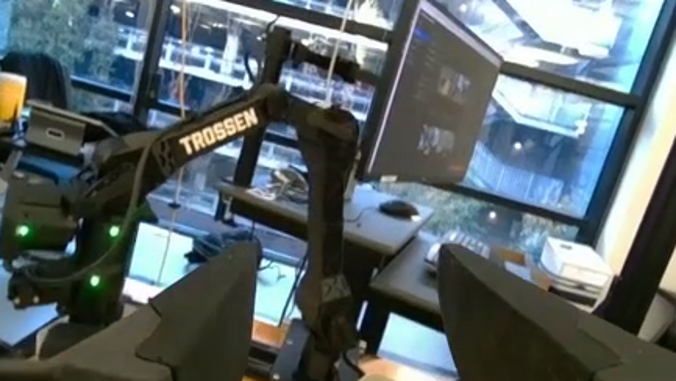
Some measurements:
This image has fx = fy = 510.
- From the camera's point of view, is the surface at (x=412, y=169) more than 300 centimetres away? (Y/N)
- N
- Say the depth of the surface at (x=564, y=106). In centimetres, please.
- About 341.1 centimetres from the camera.
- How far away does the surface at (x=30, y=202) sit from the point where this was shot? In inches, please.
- It's roughly 19.0 inches from the lens.
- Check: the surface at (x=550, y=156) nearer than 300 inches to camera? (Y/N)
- Y
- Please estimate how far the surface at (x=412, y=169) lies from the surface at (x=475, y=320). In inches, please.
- My estimate is 41.9 inches.
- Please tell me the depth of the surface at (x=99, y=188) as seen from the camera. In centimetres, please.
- About 51.5 centimetres from the camera.
